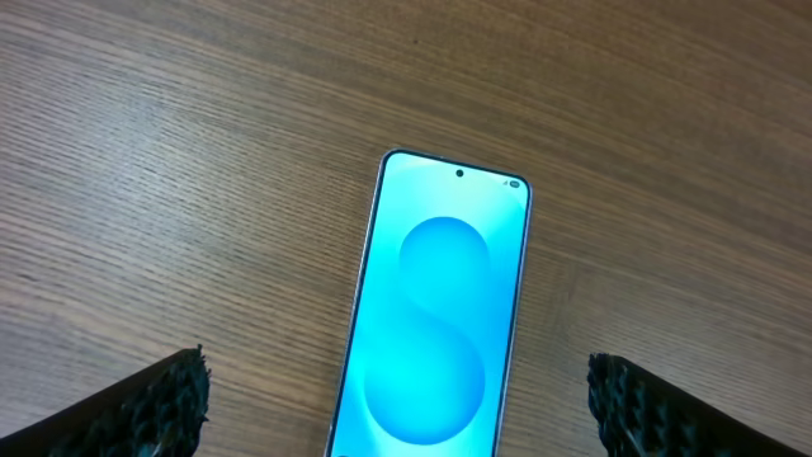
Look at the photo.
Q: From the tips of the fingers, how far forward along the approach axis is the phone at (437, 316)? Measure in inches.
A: 2.8 in.
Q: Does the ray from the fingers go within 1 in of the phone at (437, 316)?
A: no
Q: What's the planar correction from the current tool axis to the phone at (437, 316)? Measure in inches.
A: 0.5 in to the right / 1.5 in down.
